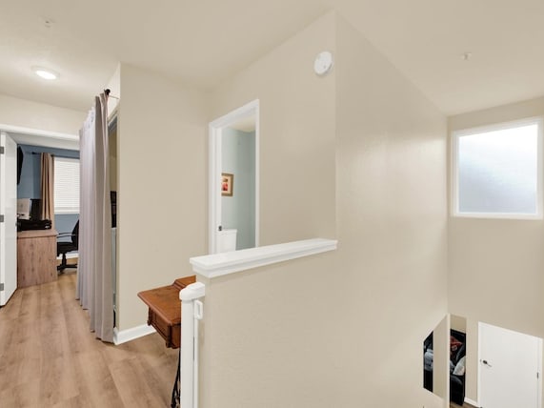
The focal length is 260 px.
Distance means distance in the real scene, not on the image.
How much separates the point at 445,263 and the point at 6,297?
5.78 m

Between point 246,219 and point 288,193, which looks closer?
point 288,193

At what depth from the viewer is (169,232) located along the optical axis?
104 inches

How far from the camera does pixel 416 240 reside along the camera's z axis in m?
2.82

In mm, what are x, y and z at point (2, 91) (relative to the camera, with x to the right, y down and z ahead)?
(-3092, -1285, 3007)

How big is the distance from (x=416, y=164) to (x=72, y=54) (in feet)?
11.3

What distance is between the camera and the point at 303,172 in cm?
191

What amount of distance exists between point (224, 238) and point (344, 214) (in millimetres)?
2424

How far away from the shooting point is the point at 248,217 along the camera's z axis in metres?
4.62

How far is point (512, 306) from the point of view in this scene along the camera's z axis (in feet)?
10.5

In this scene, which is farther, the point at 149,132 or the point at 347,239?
the point at 149,132

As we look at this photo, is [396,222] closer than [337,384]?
No

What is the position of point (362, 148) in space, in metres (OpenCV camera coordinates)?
(0.69, -0.42, 1.98)

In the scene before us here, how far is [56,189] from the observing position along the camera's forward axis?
17.8ft

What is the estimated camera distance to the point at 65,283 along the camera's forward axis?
165 inches

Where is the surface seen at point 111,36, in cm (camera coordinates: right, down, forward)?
(-123, -128, 201)

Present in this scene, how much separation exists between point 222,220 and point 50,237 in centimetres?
285

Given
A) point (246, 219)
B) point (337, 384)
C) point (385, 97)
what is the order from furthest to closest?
point (246, 219) → point (385, 97) → point (337, 384)

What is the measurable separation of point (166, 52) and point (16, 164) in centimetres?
338

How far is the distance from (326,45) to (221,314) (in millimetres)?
1764

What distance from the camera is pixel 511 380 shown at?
409 centimetres

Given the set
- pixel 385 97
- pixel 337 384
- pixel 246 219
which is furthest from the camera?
pixel 246 219

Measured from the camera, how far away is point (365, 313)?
6.59 feet
